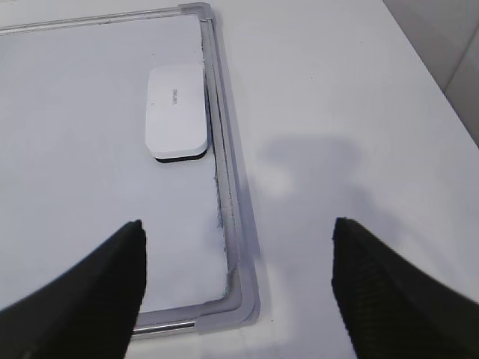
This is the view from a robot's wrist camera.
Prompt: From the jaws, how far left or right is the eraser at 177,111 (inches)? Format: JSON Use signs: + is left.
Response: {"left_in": 2.2}

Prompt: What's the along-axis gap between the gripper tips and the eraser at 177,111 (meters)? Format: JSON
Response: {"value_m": 0.266}

